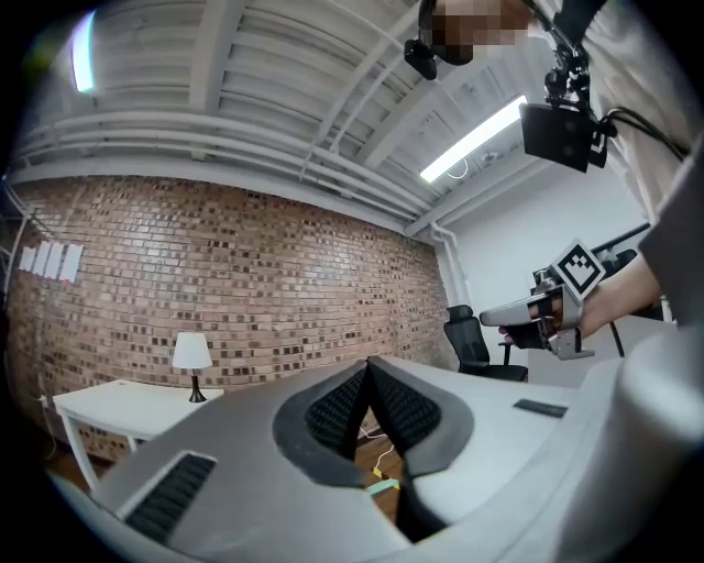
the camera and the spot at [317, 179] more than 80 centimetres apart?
yep

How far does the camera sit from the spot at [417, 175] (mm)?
1927 millimetres

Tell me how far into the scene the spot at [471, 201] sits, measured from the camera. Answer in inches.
69.2 inches

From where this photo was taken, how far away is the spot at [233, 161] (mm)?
1183 millimetres

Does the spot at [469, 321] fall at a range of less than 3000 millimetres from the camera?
yep

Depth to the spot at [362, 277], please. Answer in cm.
165.5 centimetres

